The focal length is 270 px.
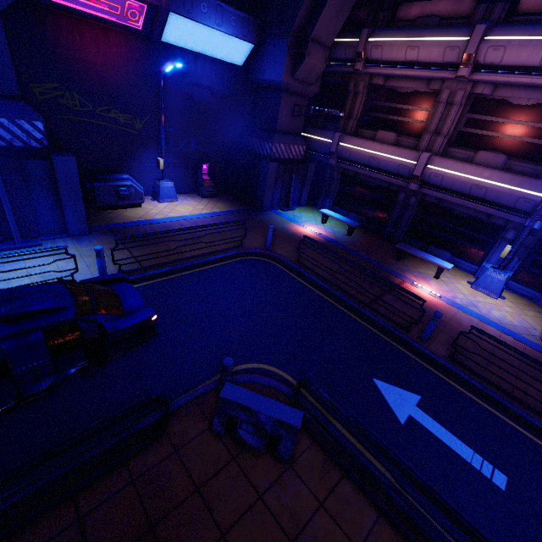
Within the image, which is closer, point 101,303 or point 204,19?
point 101,303

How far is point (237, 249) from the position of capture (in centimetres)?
1135

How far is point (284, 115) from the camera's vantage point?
14.8 meters

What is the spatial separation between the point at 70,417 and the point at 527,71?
17403mm

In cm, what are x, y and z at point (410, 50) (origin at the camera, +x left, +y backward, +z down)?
(-626, -1218, -992)

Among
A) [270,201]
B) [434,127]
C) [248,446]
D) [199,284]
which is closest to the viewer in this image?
[248,446]

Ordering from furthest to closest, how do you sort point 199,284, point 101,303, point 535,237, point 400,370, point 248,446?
point 535,237 > point 199,284 > point 400,370 > point 101,303 > point 248,446

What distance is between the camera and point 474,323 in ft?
31.8

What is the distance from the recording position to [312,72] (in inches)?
548

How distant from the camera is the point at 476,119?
12070 millimetres

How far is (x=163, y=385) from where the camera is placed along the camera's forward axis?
5801 mm

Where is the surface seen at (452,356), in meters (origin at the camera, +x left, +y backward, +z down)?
(-5.18, -7.73, 2.43)

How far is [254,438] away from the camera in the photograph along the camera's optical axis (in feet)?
15.4

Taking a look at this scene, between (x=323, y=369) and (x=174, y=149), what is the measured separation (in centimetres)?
1364

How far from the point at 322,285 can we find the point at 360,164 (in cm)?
915

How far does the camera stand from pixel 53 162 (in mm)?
8570

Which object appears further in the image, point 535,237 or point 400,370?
point 535,237

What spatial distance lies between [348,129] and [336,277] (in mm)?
10391

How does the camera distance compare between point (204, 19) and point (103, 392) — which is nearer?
point (103, 392)

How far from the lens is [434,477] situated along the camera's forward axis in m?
5.17

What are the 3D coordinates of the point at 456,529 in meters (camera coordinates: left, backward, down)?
(-3.09, -4.52, 4.32)

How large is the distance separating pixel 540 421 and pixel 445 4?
16.3m

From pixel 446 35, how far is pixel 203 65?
1094 centimetres
